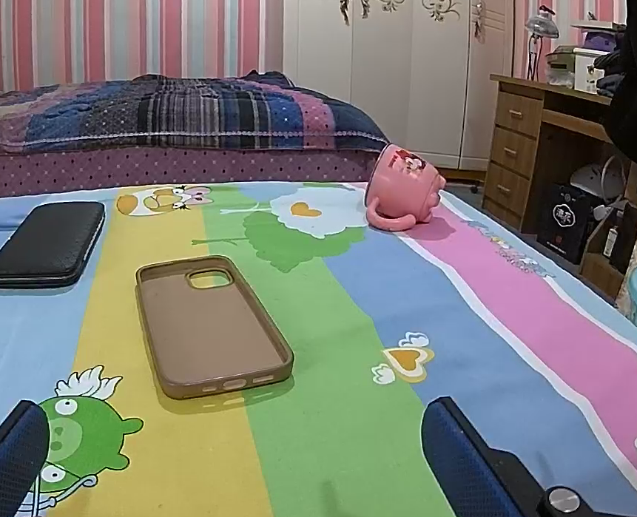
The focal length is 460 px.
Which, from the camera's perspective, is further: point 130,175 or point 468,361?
point 130,175

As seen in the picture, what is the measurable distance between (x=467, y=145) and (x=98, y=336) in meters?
2.960

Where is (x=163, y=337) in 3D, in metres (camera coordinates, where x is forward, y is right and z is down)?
(0.266, -0.094, 0.049)

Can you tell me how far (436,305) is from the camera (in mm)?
343

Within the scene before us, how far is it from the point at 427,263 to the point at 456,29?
271.2 cm

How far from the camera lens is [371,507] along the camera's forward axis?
17.5 centimetres

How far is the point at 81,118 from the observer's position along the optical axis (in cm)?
108.4

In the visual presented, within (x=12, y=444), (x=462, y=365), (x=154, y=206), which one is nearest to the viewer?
(x=12, y=444)

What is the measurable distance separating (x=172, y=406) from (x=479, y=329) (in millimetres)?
218

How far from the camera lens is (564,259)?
1899 millimetres

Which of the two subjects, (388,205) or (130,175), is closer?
(388,205)

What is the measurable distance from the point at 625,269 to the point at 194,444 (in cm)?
189.0

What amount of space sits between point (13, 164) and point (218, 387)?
1122 millimetres

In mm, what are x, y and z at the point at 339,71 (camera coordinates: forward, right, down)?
(2494, 151, -1074)

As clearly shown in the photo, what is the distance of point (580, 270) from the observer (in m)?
1.766

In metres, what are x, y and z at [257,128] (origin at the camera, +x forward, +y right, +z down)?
(1.165, -0.152, -0.343)

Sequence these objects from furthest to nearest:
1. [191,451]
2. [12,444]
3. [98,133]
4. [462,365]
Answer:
1. [98,133]
2. [462,365]
3. [191,451]
4. [12,444]

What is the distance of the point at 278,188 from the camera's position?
54.6cm

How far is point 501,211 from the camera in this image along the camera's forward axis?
2.298m

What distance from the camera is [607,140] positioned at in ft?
4.965

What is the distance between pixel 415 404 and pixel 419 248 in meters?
0.225

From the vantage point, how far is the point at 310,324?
0.302 metres

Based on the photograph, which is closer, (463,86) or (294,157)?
(294,157)
